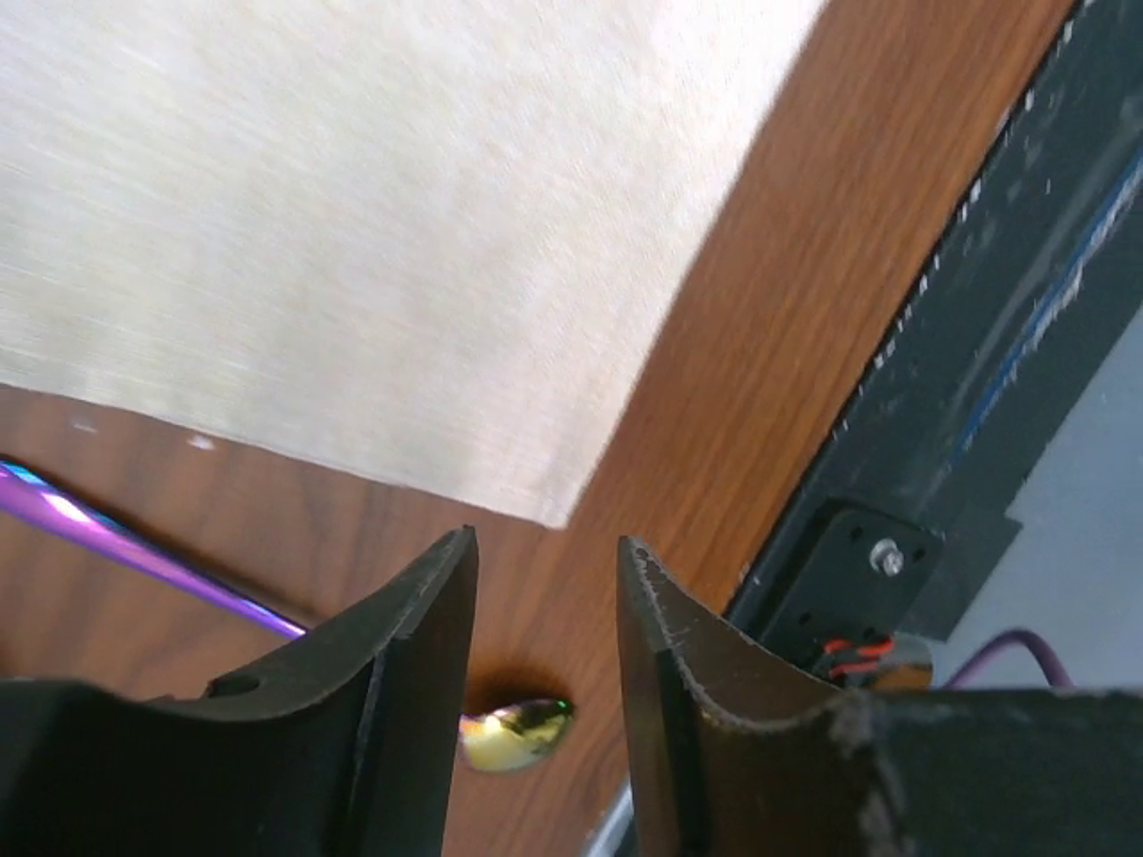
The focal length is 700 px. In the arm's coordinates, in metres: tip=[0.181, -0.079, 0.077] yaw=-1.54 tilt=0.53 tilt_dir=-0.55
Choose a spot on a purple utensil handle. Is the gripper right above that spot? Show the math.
Purple utensil handle: at (29, 499)
Where the gripper would land: (483, 431)
Gap right in the picture ≈ -0.114 m
Gap up in the picture ≈ -0.001 m
Picture right, in the arm's axes = (cos(yaw), sin(yaw)) = (cos(-1.54), sin(-1.54)) = (0.031, -1.000)
Picture up, in the arm's axes = (-sin(yaw), cos(yaw)) = (1.000, 0.031)
Move = gap right × picture right + gap up × picture up = -0.114 × (0.031, -1.000) + (-0.001) × (1.000, 0.031) = (-0.005, 0.114) m
New position = tip + move = (0.181, -0.079) + (-0.005, 0.114) = (0.176, 0.035) m
Length of the move = √((-0.005)² + 0.114²) = 0.114 m
Lined up (within 0.02 m)? 0.114 ≥ 0.02, so no
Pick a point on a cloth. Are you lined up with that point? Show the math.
Cloth: at (383, 241)
Where the gripper would land: (483, 431)
Gap right in the picture ≈ -0.024 m
Gap up in the picture ≈ 0.056 m
Picture right, in the arm's axes = (cos(yaw), sin(yaw)) = (cos(-1.54), sin(-1.54)) = (0.031, -1.000)
Picture up, in the arm's axes = (-sin(yaw), cos(yaw)) = (1.000, 0.031)
Move = gap right × picture right + gap up × picture up = -0.024 × (0.031, -1.000) + 0.056 × (1.000, 0.031) = (0.055, 0.026) m
New position = tip + move = (0.181, -0.079) + (0.055, 0.026) = (0.236, -0.053) m
Length of the move = √(0.055² + 0.026²) = 0.061 m
Lined up (within 0.02 m)? 0.061 ≥ 0.02, so no
